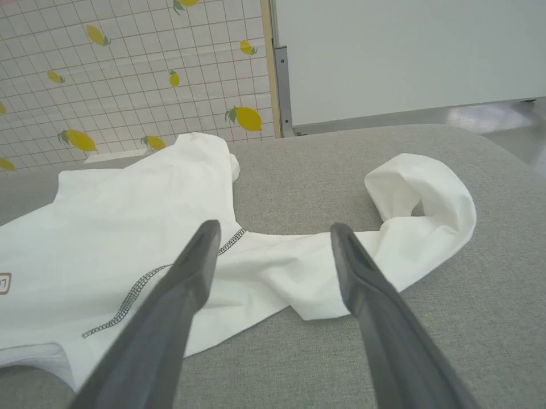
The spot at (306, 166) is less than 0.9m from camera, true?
Yes
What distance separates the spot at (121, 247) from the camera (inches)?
10.7
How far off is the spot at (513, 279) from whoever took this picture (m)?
0.234
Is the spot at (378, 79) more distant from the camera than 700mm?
Yes
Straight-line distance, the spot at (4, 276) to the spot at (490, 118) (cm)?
158.4
